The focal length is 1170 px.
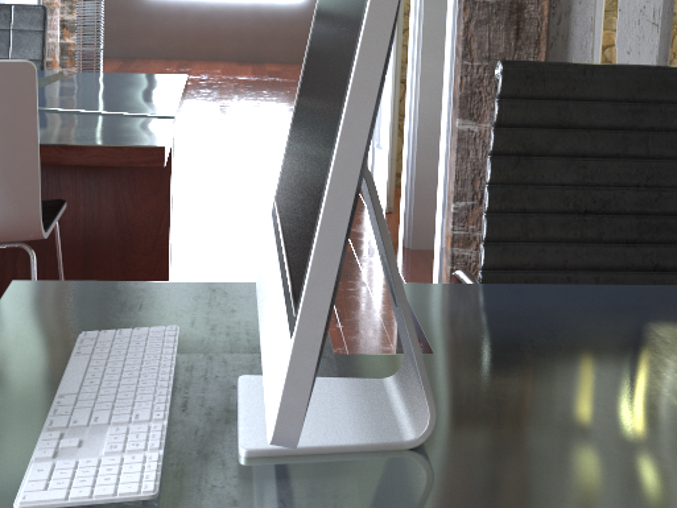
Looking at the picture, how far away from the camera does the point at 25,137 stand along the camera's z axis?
9.16 ft

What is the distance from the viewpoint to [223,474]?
1.10 m

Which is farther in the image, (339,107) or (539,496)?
(539,496)

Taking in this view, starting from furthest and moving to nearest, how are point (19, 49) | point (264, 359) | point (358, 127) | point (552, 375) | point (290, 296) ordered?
point (19, 49) → point (552, 375) → point (264, 359) → point (290, 296) → point (358, 127)

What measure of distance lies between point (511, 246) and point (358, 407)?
0.90m

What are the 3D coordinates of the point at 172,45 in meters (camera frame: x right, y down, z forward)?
(-1.70, -2.13, 11.87)

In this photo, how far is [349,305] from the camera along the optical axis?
13.3 feet

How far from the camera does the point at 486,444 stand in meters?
1.18

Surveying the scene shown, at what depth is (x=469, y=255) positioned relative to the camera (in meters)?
2.46

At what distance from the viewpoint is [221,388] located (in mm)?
1300

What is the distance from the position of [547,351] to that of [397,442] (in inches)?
14.0

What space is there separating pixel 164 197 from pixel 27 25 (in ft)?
5.25

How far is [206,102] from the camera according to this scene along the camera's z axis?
8853 millimetres

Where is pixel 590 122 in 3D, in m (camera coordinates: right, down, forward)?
(0.46, -0.24, 2.10)

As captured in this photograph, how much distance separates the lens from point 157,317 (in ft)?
5.01

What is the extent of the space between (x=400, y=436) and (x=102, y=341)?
0.41 m

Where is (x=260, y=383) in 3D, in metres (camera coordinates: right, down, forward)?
(-0.08, 0.14, 1.30)

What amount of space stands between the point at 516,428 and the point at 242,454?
28 cm

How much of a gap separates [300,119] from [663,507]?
537 mm

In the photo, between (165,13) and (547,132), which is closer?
(547,132)

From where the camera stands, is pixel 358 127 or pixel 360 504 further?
pixel 360 504

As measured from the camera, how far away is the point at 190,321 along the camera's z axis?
59.7 inches

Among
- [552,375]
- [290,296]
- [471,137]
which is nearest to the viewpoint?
[290,296]
